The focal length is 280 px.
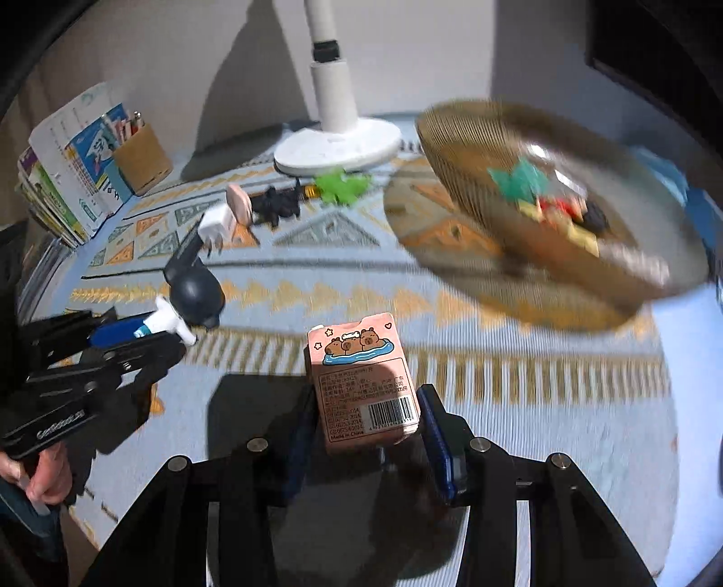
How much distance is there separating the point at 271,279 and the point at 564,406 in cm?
20.8

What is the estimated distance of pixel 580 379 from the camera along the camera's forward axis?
0.416 ft

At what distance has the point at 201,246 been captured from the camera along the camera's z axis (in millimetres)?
225

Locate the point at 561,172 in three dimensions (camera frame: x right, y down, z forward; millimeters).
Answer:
(188, -142, 189)

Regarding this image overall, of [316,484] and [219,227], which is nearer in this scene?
[316,484]

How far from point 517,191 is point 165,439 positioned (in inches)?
12.80

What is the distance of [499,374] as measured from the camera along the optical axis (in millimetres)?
138

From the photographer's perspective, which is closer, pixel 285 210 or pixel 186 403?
pixel 186 403

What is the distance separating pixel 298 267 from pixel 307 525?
0.166 meters

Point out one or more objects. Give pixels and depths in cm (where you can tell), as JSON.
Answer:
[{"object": "cardboard pen holder", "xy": [143, 154]}, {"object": "pink box", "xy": [366, 384], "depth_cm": 10.6}, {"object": "gold ribbed bowl", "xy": [461, 149], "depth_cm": 21.8}]

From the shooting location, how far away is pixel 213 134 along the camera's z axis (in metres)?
0.368

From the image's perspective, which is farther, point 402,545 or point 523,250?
point 523,250

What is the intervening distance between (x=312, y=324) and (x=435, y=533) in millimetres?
136

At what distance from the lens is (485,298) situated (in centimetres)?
16.4

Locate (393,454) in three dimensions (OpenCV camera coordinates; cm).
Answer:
(1.4, 6.5, 12.3)

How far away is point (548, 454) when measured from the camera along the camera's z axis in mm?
109

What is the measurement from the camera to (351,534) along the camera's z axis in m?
0.103

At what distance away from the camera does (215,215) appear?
0.207m
